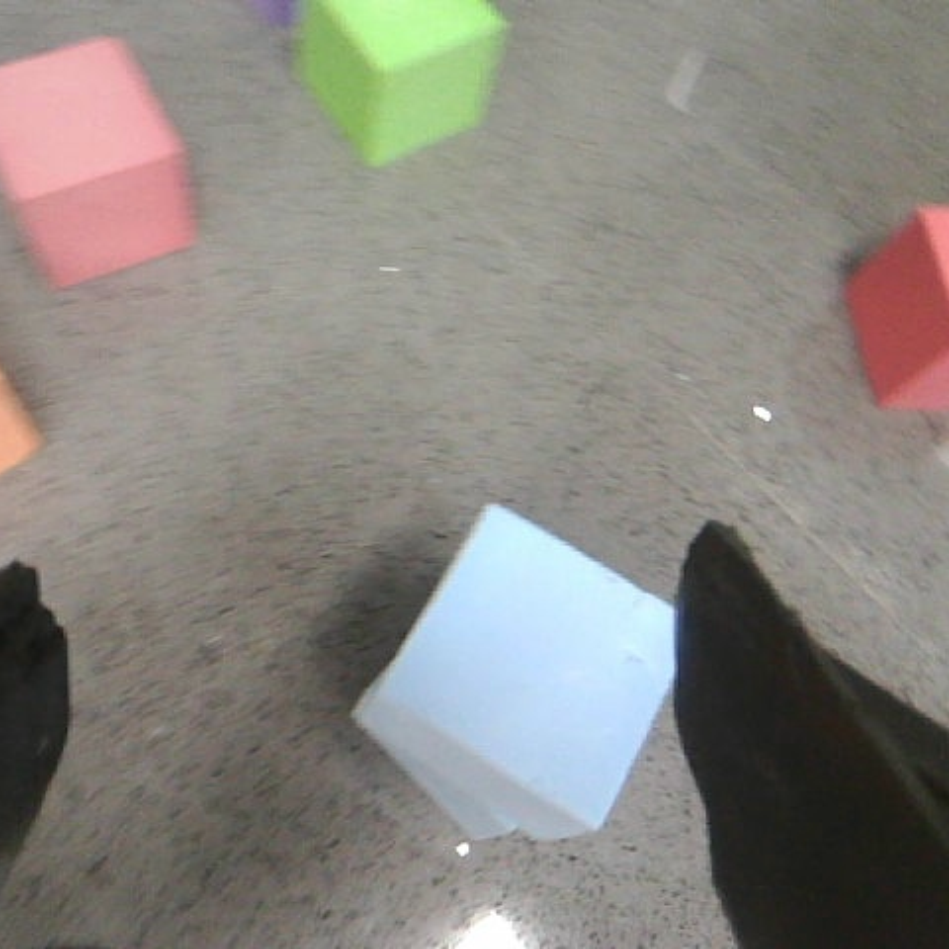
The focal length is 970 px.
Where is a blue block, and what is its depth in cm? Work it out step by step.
Pixel: (517, 702)
Edge pixels: (414, 627), (633, 758)
Apparent size = sqrt((633 - 414)**2 + (758 - 627)**2) = 255 px
Real size ~ 5.9 cm
Distance from the camera = focal length * real size / apparent size = 970 * 5.9 / 255 = 22.4 cm
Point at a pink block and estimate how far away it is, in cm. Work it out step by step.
Pixel: (82, 143)
Edge pixels: (1, 186), (172, 129)
Apparent size = sqrt((172 - 1)**2 + (186 - 129)**2) = 180 px
Real size ~ 6.3 cm
Distance from the camera = focal length * real size / apparent size = 970 * 6.3 / 180 = 34.0 cm
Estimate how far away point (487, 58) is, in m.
0.415
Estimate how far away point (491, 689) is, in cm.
23.3
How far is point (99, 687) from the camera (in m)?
0.337
